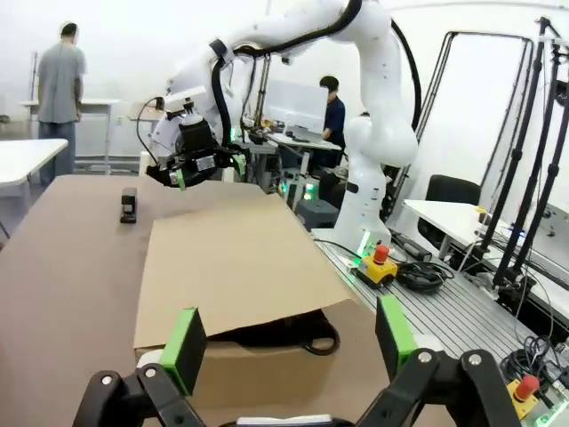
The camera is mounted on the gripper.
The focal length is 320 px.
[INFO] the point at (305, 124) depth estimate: 2.48 meters
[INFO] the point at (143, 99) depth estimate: 3.31 meters
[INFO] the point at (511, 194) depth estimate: 2.00 meters
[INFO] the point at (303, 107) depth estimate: 2.47 meters
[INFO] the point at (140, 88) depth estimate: 3.25 meters
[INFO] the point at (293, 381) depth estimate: 0.29 meters
